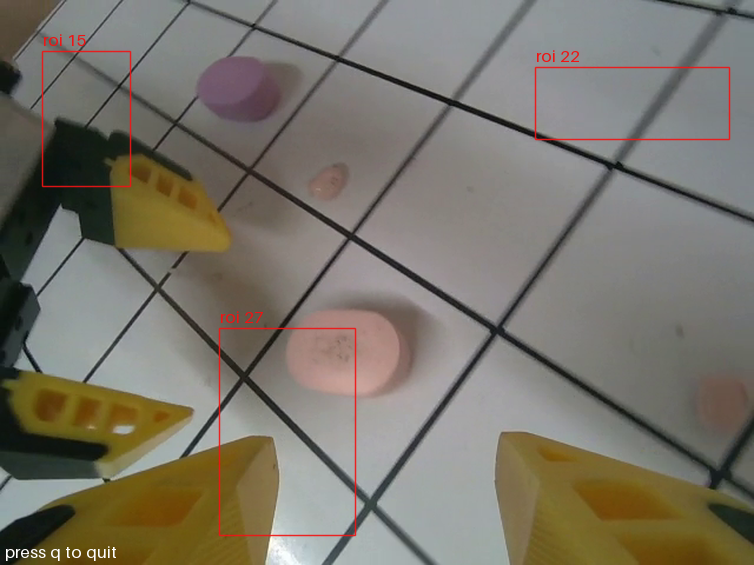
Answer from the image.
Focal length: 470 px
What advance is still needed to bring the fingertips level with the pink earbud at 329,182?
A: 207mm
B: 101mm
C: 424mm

A

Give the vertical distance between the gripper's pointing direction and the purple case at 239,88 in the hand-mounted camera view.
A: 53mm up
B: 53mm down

A

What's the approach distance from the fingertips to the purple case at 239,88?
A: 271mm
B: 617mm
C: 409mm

A

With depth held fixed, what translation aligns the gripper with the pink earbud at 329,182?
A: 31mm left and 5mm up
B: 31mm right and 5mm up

A

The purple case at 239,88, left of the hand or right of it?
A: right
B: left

B

